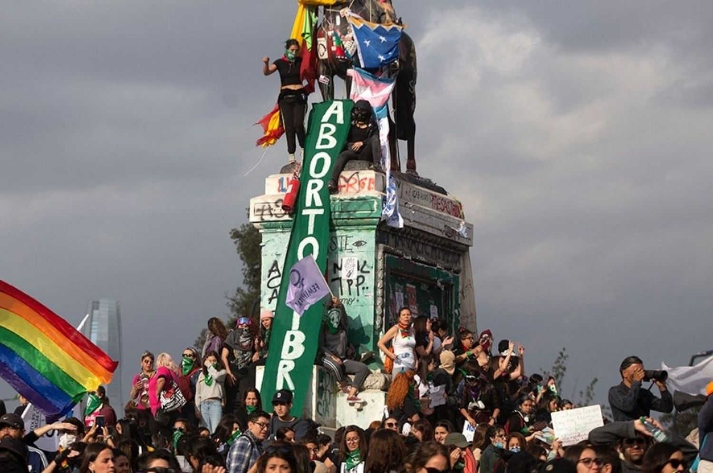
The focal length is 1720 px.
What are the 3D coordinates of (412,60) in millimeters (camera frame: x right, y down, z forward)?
(893, -2823, 27578)

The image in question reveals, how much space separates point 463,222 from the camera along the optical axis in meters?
27.7

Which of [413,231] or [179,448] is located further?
[413,231]

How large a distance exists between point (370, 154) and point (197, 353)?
411cm

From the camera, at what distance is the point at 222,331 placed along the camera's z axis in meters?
23.6

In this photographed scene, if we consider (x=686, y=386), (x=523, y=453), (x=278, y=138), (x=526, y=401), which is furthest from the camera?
(x=278, y=138)

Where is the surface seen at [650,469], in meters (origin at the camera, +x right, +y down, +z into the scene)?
(2.00, 1.58, 11.72)

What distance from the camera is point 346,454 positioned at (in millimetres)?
16406

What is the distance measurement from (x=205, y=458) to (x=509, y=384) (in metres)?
10.7

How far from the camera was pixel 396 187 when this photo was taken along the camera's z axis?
2533cm

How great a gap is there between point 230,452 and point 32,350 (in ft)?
14.9

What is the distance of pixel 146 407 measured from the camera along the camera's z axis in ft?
73.7

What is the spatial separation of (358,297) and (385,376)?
1819 millimetres

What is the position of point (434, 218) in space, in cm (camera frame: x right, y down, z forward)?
(121, -28, 2666)

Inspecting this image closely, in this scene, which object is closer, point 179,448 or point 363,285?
point 179,448

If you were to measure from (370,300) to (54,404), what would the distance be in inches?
284

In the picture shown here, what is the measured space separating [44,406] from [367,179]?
307 inches

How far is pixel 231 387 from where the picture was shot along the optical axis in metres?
23.1

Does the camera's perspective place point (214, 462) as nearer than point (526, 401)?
Yes

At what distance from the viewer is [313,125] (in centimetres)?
2580

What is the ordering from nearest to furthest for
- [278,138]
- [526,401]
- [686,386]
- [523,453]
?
[523,453] → [686,386] → [526,401] → [278,138]

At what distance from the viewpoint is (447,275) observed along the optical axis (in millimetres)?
27281

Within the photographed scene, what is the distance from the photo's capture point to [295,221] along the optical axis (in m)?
25.0
